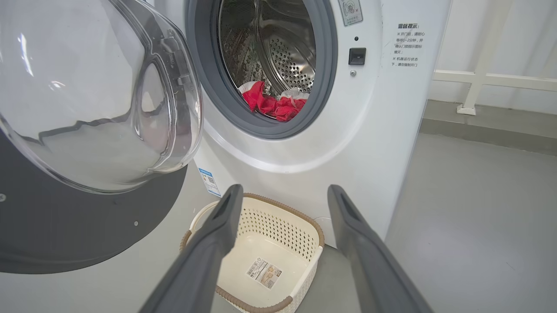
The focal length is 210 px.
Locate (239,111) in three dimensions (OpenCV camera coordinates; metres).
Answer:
(-0.090, -0.145, 0.491)

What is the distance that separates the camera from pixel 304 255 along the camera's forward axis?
51.9 centimetres

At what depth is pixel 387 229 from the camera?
396 mm

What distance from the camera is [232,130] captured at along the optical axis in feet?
1.654

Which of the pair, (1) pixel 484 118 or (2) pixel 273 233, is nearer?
(2) pixel 273 233

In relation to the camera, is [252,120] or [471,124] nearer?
[252,120]

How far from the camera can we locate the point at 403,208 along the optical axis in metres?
0.627

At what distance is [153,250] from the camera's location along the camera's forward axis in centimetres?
61.1

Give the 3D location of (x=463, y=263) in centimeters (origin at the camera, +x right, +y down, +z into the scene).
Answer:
(43.0, 20.6, 47.7)

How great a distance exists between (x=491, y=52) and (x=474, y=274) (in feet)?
2.747

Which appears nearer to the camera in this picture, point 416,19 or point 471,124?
point 416,19

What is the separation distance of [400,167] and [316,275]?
0.322 metres

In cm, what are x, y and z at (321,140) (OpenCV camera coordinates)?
(7.8, -6.2, 38.2)

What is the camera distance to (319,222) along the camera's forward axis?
48.8cm

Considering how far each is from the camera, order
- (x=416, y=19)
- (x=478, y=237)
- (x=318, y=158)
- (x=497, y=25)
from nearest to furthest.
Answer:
(x=416, y=19), (x=318, y=158), (x=478, y=237), (x=497, y=25)

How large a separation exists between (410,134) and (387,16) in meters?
0.143

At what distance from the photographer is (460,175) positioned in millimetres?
713

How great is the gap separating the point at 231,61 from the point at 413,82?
42.0 cm

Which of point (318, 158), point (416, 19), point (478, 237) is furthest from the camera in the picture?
point (478, 237)

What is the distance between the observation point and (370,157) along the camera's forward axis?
33.0cm

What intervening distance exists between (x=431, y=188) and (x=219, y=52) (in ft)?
2.403

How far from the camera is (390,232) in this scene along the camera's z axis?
0.566m

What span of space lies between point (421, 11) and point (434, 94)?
1024 mm
